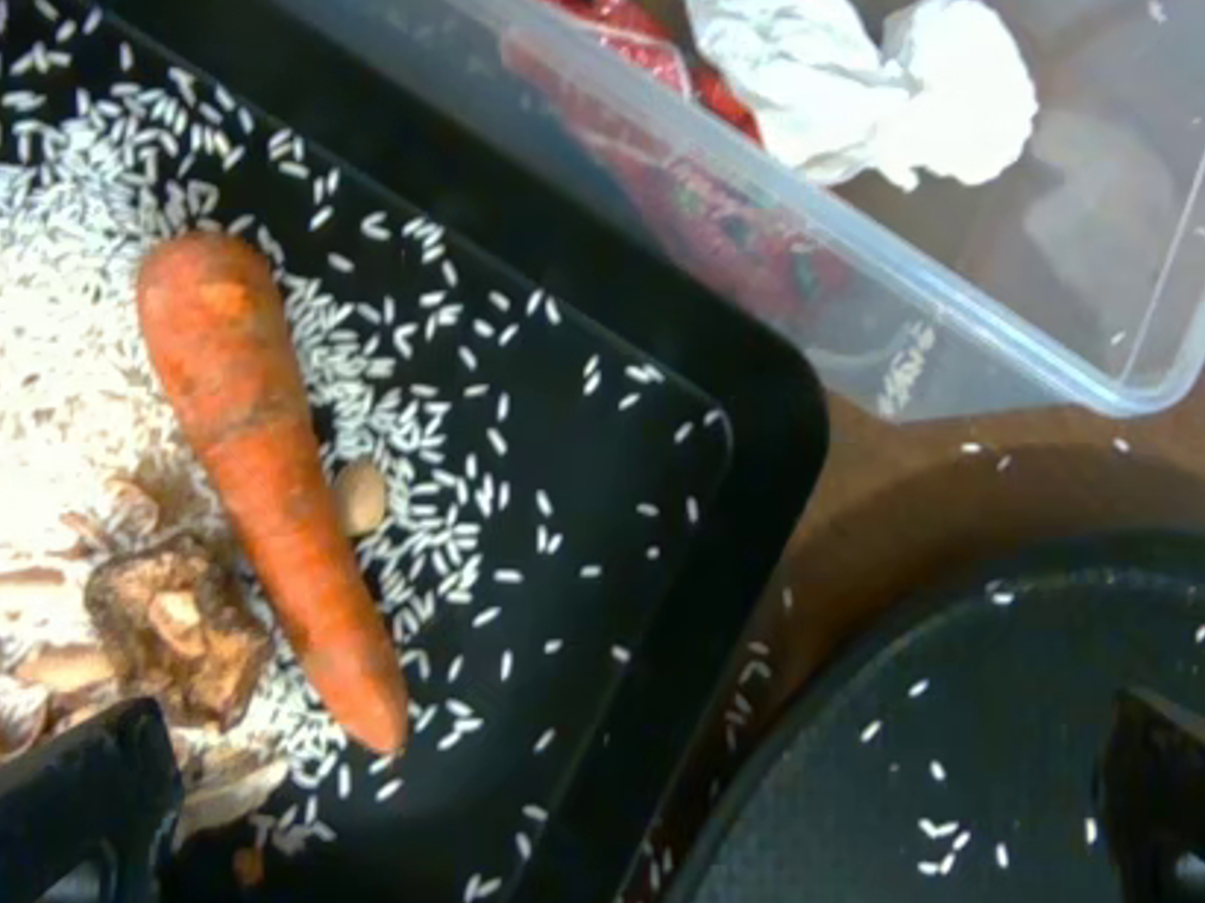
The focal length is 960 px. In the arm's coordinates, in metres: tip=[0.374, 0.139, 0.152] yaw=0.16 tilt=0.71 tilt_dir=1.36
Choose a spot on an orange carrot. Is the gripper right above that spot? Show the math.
Orange carrot: at (215, 329)
Going straight down, the gripper lands at: (452, 653)
Error right in the picture: about -0.059 m
Error up in the picture: about 0.071 m
Picture right, in the arm's axes = (cos(yaw), sin(yaw)) = (cos(0.16), sin(0.16)) = (0.987, 0.159)
Picture up, in the arm's axes = (-sin(yaw), cos(yaw)) = (-0.159, 0.987)
Move = error right * picture right + error up * picture up = -0.059 * (0.987, 0.159) + 0.071 * (-0.159, 0.987) = (-0.070, 0.061) m
Goal = tip + move = (0.374, 0.139) + (-0.070, 0.061) = (0.304, 0.200) m
Distance to move = sqrt((-0.070)^2 + 0.061^2) = 0.093 m
Lined up (within 0.02 m)? 0.093 >= 0.02, so no
